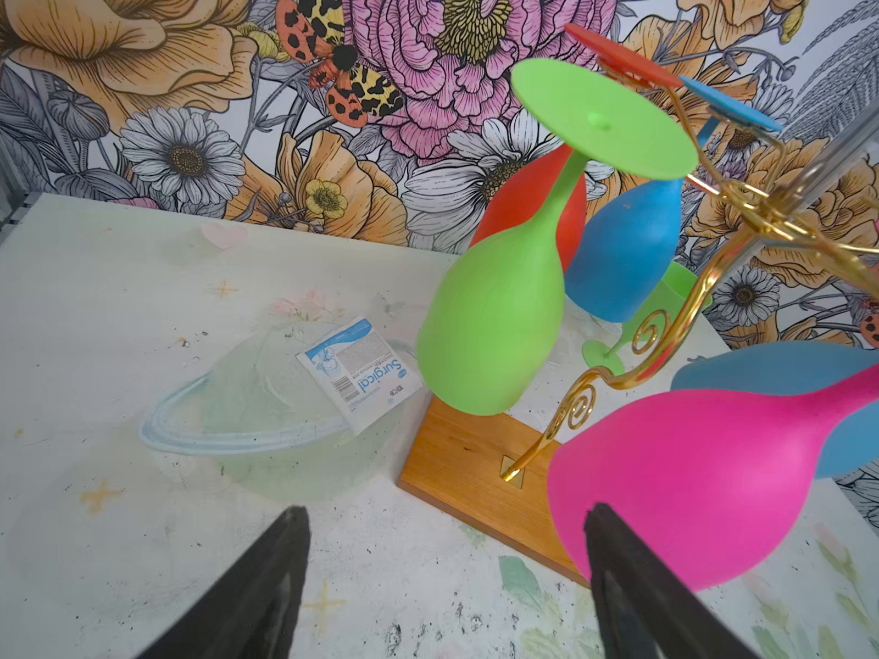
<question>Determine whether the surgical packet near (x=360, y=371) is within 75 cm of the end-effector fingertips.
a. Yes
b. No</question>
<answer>a.</answer>
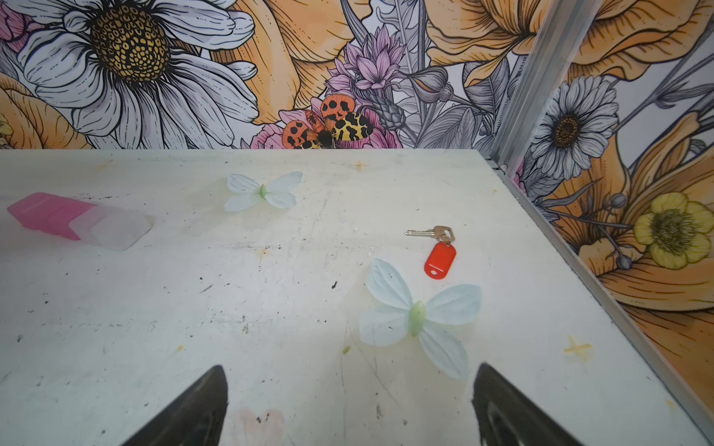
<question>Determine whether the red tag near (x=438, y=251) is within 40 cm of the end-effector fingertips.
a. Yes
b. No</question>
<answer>a.</answer>
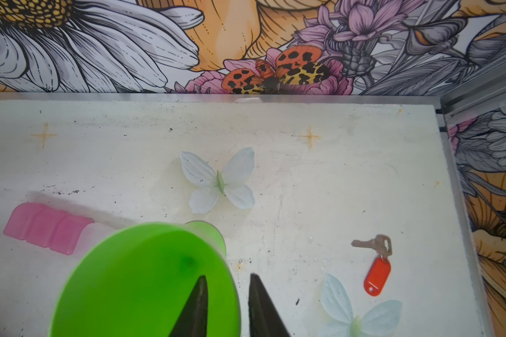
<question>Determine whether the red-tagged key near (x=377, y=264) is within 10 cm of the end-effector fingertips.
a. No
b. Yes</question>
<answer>a.</answer>
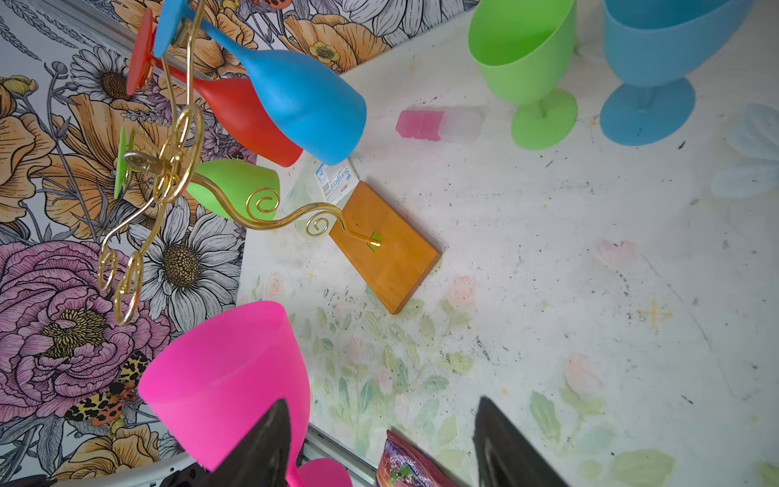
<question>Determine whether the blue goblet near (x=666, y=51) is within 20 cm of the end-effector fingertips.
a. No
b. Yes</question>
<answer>a.</answer>
